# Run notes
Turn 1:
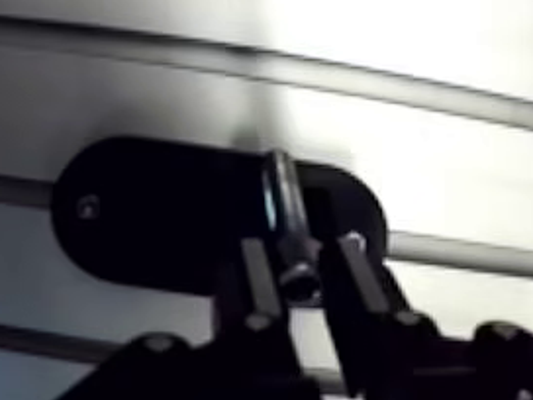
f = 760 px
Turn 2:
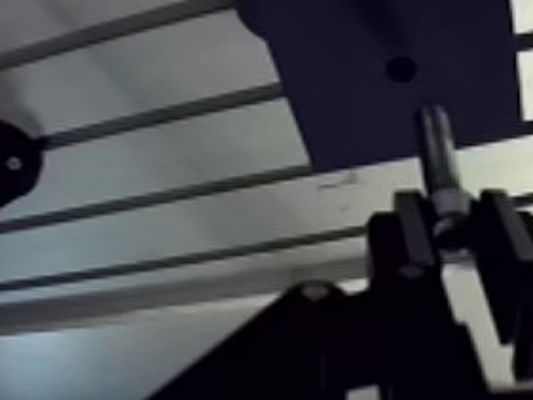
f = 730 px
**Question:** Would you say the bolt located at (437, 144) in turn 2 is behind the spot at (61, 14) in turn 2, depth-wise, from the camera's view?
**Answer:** No.

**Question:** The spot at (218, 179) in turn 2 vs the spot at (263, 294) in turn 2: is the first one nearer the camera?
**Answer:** Yes.

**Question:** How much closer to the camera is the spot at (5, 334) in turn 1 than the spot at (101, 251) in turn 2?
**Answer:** 16.3 cm.

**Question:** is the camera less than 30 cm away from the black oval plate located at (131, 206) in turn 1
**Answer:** Yes.

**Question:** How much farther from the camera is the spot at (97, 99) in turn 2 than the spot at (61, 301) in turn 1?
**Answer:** 8.8 cm.

